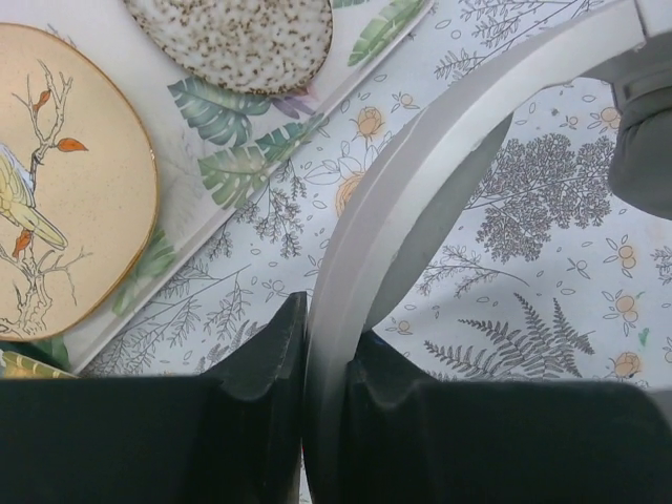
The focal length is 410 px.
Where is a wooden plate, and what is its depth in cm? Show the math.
Position in the image: (78, 168)
Opposite edges: (79, 54), (79, 320)
Size in the image = 320 - 54 = 266 px
Real size ≈ 17.1 cm
Depth = focal length × real size / size in the image = 410 × 17.1 / 266 = 26.4 cm
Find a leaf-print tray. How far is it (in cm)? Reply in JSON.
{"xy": [221, 141], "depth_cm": 28.6}
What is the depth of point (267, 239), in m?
0.296
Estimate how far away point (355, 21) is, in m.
0.278
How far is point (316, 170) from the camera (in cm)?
29.1
